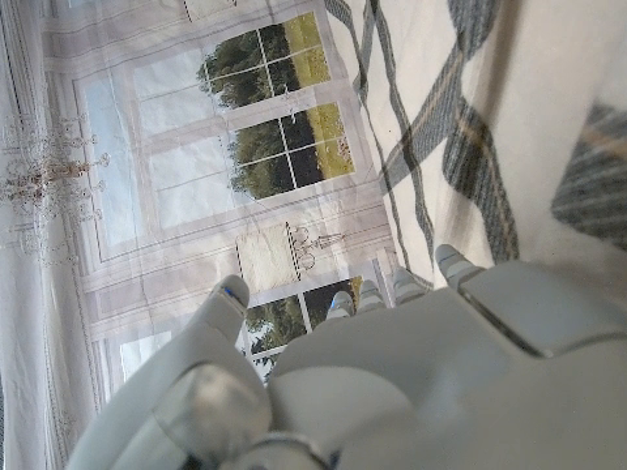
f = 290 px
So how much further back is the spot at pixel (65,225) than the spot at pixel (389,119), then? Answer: 26.5 cm
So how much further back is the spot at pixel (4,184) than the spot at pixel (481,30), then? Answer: 53.6 cm
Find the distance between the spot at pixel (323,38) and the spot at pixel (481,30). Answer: 59.6 cm
